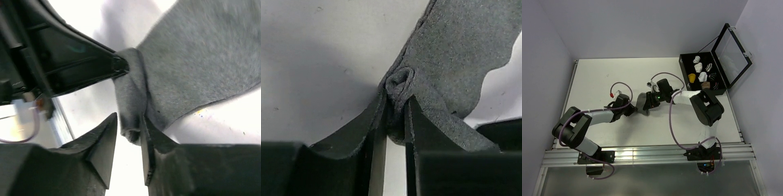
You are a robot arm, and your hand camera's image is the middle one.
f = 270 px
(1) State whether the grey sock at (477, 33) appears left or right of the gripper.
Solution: right
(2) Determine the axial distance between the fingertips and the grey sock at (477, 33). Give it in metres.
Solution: roughly 0.051 metres
